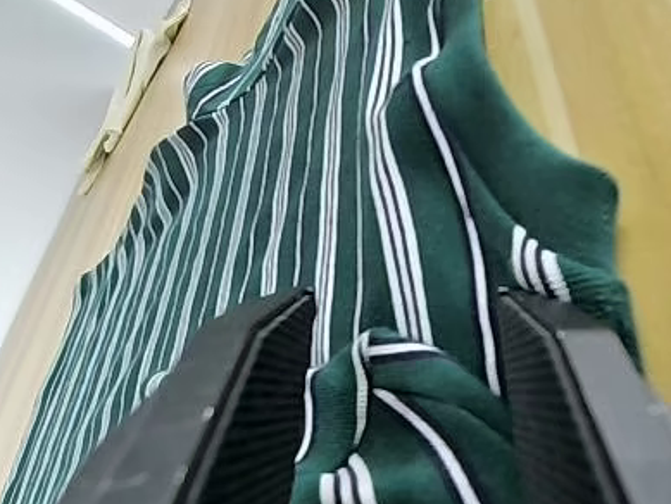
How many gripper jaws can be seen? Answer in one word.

Two

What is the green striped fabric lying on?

A wood-coloured surface

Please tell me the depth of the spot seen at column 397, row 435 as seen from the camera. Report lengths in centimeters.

10.6

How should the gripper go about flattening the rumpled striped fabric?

Pinch an edge and pull gently

